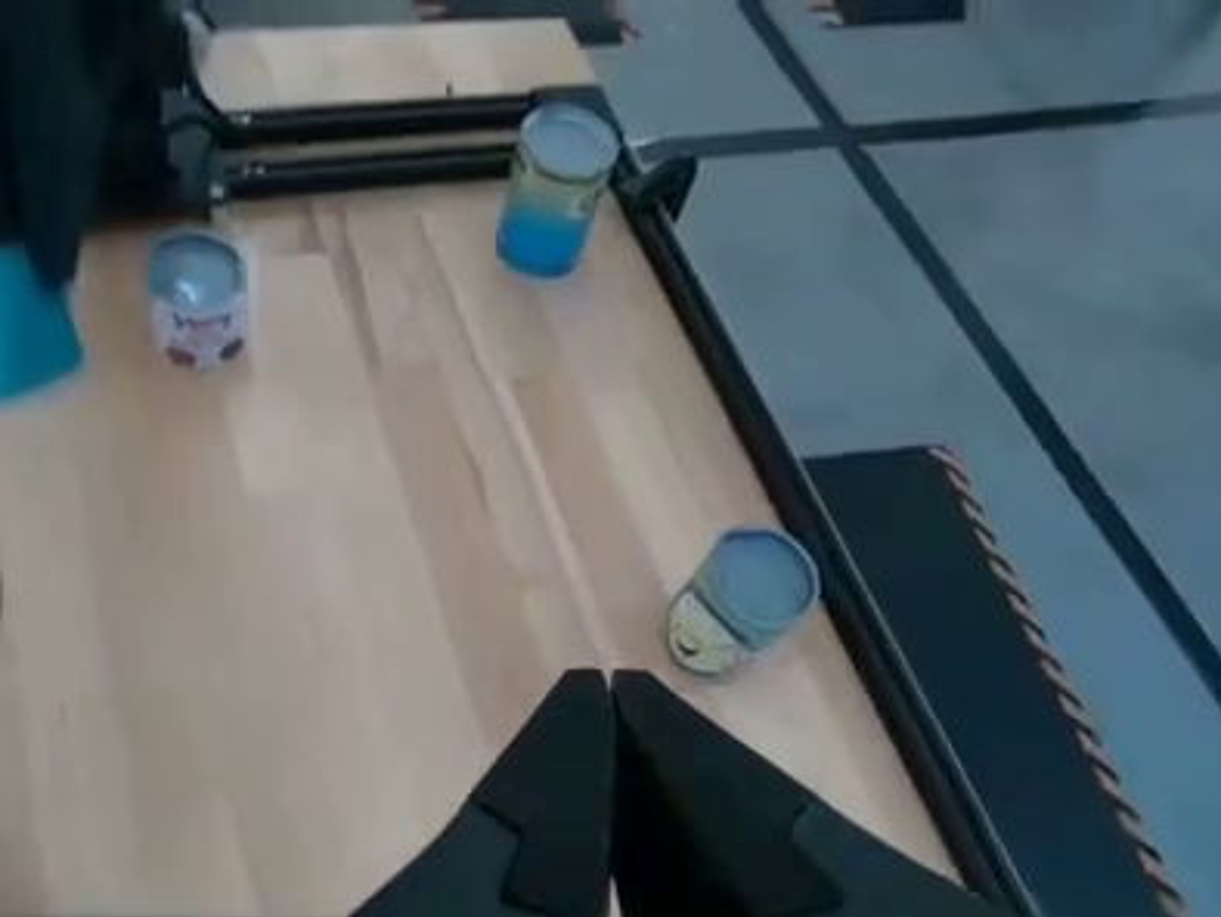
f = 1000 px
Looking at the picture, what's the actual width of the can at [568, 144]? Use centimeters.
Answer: around 6.2 cm
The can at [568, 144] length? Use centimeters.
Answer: around 11.5 cm
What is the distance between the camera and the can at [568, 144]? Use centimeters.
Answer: around 68.1 cm
